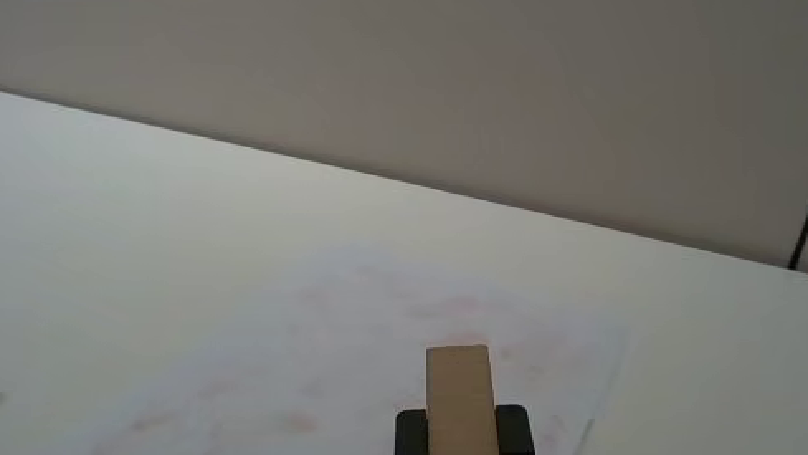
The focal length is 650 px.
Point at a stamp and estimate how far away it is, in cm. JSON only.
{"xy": [463, 434], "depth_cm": 16.7}
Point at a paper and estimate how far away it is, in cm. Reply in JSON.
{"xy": [248, 407], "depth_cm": 31.0}
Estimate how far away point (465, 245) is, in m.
0.430
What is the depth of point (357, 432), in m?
0.299
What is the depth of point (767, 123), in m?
0.384
